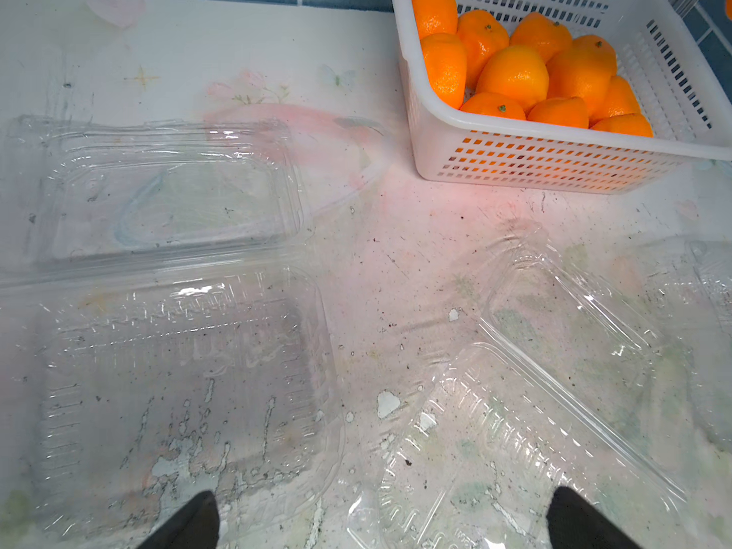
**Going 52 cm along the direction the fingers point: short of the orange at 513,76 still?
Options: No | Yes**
No

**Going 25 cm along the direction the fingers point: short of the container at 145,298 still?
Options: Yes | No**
No

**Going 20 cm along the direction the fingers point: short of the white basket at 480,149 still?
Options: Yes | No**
Yes

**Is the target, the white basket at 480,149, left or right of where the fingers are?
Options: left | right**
right

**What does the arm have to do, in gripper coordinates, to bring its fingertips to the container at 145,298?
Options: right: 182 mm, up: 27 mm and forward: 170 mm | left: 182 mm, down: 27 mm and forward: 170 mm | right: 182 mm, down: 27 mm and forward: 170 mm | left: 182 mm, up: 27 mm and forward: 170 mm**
left: 182 mm, down: 27 mm and forward: 170 mm

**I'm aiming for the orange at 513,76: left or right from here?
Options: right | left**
right

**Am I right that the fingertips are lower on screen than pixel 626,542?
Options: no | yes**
no

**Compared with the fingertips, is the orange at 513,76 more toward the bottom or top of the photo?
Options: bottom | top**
top

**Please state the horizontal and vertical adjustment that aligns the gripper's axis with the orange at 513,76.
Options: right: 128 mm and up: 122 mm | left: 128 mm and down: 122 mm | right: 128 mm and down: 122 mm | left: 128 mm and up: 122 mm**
right: 128 mm and up: 122 mm

